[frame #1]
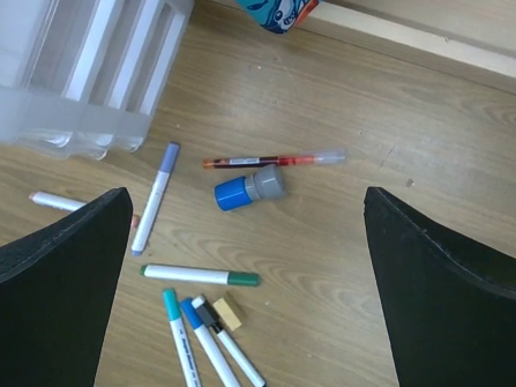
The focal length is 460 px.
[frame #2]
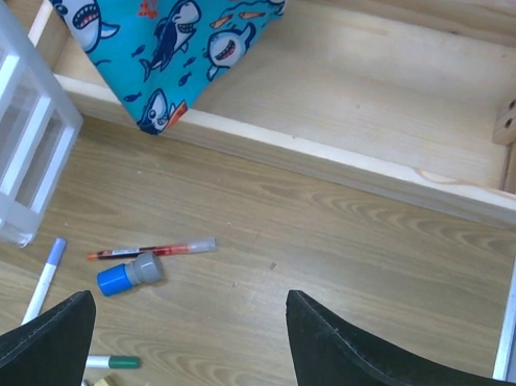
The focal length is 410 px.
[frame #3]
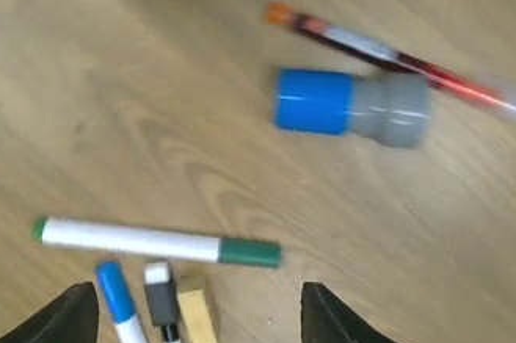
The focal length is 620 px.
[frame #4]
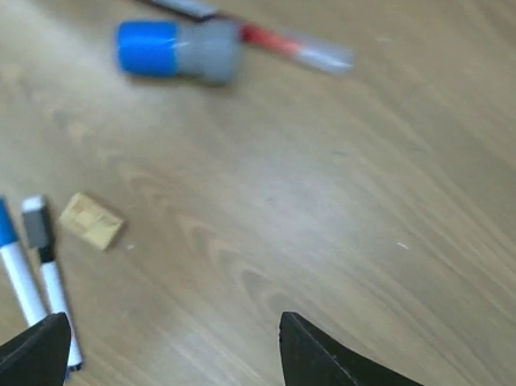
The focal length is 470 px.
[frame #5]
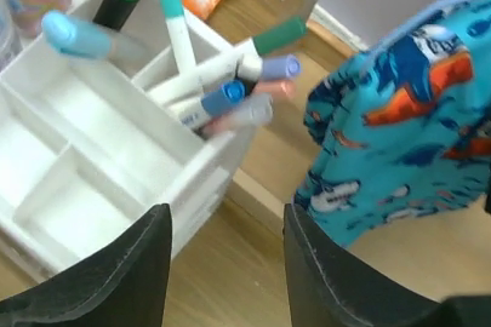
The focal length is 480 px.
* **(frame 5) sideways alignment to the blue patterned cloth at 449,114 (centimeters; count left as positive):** -13.2
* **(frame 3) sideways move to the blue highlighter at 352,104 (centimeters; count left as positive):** -6.2
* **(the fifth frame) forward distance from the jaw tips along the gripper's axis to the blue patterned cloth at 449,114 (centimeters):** 12.3
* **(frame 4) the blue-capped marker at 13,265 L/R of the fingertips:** left
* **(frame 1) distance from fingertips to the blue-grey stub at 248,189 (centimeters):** 28.4
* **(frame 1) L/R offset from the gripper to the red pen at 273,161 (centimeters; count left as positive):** -1.6
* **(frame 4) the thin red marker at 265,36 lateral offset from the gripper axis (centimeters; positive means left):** -5.0
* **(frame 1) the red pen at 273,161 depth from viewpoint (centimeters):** 44.9
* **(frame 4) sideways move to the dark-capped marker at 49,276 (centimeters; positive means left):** 8.0
